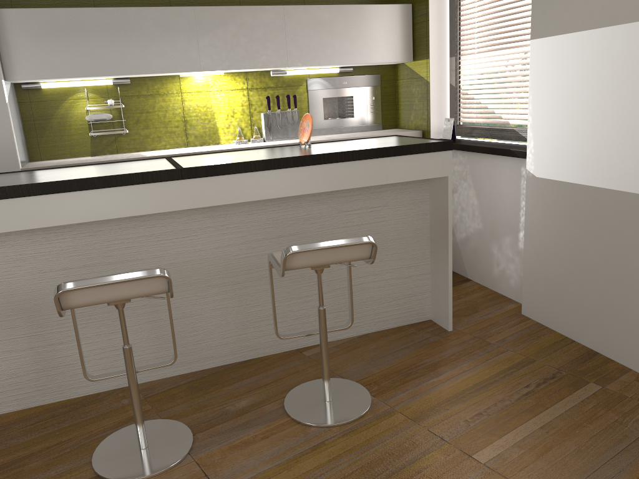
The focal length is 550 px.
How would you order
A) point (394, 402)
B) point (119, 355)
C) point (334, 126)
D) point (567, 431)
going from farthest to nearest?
point (334, 126) > point (119, 355) > point (394, 402) > point (567, 431)

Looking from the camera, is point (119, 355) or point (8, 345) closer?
point (8, 345)

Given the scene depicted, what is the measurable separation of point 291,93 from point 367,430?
2.96 m

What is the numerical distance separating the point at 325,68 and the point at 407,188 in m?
1.77

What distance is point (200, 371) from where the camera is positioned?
303 centimetres

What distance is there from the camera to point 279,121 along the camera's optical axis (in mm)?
4378

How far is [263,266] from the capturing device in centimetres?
304

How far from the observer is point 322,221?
122 inches

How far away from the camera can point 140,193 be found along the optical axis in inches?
99.8

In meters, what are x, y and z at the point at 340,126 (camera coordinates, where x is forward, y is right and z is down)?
(4.71, 0.18, -0.96)

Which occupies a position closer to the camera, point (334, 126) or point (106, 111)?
point (106, 111)

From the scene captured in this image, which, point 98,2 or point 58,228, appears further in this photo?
point 98,2

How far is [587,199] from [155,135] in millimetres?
3026

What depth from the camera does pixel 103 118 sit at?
398 cm

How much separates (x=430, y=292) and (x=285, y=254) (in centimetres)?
155

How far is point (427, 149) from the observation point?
9.83 feet

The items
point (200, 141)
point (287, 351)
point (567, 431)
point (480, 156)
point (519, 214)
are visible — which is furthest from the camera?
point (200, 141)

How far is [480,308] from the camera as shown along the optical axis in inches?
143

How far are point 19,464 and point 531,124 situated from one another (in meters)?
3.07

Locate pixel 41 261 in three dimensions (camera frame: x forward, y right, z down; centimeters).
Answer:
(264, -133, 10)

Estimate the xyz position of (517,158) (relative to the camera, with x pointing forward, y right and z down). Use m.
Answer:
(3.50, 1.25, -0.51)

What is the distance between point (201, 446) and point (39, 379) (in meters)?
0.99

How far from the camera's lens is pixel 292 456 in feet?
7.44
